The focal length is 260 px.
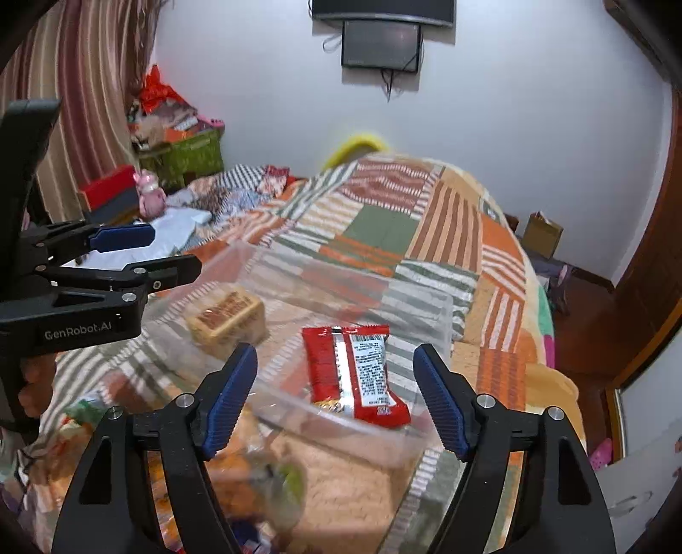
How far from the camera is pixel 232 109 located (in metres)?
1.379

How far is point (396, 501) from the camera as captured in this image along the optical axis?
0.149 metres

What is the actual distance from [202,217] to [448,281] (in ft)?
2.642

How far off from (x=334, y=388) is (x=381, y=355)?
5.4 centimetres

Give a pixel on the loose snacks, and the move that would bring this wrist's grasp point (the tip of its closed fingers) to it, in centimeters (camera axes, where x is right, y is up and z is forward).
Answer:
(239,473), offset (-5.8, -8.0, -0.7)

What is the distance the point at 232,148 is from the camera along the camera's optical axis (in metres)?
1.575

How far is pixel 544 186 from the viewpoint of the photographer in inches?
43.61

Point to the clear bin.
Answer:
(443, 307)

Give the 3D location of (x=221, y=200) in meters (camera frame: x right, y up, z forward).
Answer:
(-0.434, 0.319, 0.930)

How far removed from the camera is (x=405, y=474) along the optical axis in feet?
0.558

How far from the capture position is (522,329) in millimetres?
325

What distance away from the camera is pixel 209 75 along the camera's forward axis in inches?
48.18

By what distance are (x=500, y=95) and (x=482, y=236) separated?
1.171 metres

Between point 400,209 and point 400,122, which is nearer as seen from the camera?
point 400,209

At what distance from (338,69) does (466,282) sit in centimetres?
138.9

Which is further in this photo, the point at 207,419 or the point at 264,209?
the point at 264,209

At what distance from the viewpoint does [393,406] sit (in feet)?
0.658

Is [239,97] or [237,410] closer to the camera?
[237,410]

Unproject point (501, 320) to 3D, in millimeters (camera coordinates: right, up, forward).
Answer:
(249, -56, 330)
